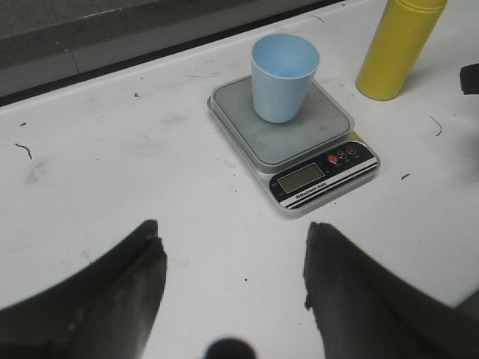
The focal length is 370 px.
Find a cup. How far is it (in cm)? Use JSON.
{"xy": [285, 59], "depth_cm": 43.5}
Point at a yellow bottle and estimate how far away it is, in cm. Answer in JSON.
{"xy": [408, 20], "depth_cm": 43.6}
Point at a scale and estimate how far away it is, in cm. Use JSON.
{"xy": [308, 160], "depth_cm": 43.7}
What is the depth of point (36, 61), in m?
0.476
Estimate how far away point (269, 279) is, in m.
0.373
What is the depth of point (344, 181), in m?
0.424
